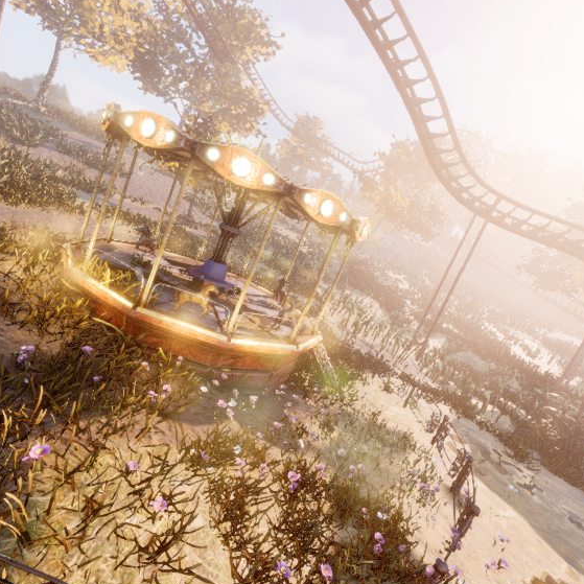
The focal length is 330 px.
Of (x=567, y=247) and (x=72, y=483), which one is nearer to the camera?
(x=72, y=483)

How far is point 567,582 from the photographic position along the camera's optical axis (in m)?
6.48

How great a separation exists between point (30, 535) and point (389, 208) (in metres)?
35.7

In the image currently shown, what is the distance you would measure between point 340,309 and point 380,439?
12800 millimetres

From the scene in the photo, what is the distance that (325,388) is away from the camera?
11.0 metres

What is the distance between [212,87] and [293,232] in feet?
56.2

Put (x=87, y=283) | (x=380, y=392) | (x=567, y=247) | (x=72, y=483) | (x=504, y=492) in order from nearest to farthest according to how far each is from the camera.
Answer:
(x=72, y=483) → (x=87, y=283) → (x=504, y=492) → (x=380, y=392) → (x=567, y=247)

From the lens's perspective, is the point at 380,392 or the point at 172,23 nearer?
the point at 380,392

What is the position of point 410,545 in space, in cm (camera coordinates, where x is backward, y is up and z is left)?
(-516, -393, -183)

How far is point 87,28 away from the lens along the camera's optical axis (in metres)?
33.3

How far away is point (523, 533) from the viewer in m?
7.44

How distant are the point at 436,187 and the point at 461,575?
38277 millimetres

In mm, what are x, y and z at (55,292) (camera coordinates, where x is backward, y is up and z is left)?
(-7751, -1, 5389)

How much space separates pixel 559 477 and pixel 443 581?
9401 mm

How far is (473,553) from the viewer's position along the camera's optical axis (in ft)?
20.1

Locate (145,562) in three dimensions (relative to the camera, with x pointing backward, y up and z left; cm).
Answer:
(-353, -282, 152)

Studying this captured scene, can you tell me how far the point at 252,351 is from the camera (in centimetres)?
799

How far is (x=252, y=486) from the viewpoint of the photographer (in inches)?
219

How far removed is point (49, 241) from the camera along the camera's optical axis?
11740 millimetres

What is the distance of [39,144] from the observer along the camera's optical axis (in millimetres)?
24501

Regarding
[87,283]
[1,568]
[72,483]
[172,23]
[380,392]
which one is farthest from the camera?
[172,23]

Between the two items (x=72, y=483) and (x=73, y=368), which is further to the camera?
(x=73, y=368)

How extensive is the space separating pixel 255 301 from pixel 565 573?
1024 centimetres
